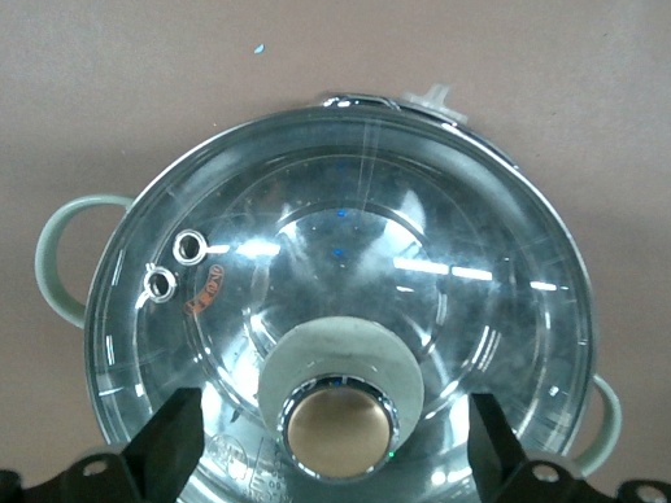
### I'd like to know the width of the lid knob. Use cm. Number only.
3.6

